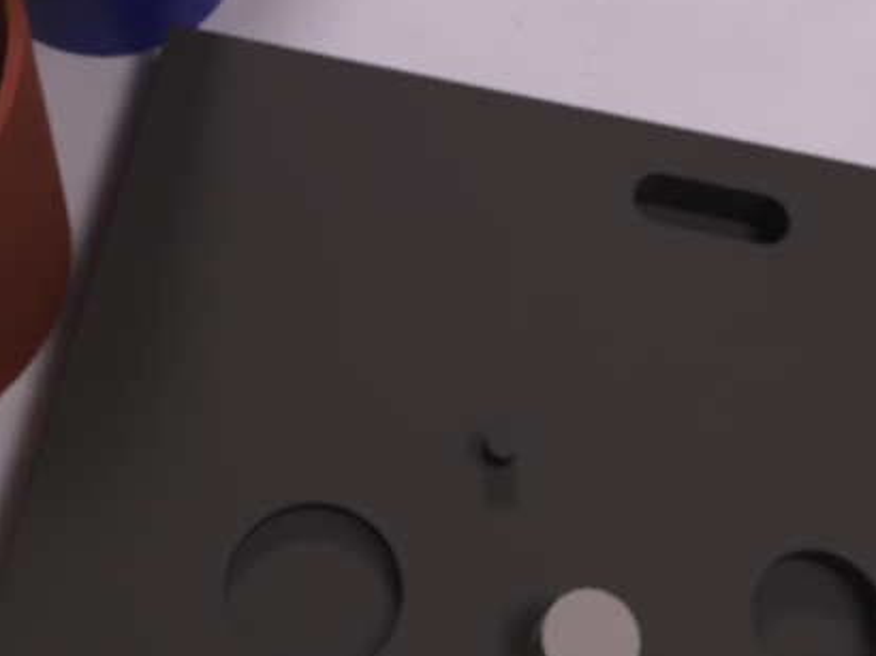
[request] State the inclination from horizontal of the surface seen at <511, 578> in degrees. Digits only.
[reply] 0
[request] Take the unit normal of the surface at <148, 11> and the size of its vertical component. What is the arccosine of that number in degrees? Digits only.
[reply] 87
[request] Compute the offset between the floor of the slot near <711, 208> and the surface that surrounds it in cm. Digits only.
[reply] 1.4
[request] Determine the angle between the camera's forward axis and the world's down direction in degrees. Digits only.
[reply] 22
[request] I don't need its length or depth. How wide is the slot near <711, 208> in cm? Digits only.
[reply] 1.1
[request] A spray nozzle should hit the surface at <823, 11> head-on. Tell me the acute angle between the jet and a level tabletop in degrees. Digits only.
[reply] 90
